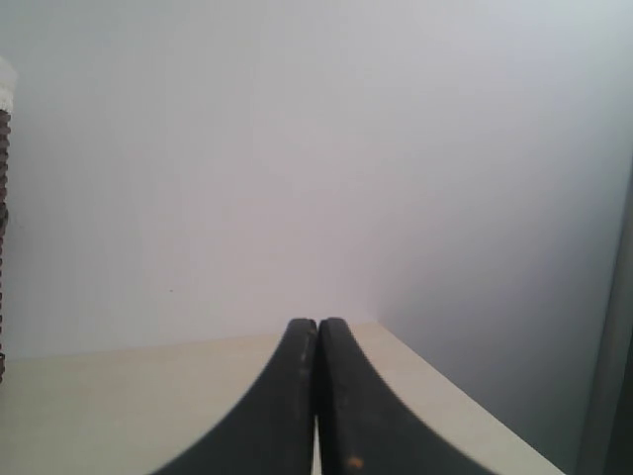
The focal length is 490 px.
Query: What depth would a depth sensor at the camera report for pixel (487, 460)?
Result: Approx. 0.462 metres
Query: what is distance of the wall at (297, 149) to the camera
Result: Approx. 0.684 metres
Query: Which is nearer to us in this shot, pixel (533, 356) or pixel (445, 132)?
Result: Pixel (445, 132)
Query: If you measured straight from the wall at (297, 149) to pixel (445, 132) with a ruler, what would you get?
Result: Approx. 0.237 metres
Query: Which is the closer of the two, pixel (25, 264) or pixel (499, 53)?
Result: Pixel (25, 264)
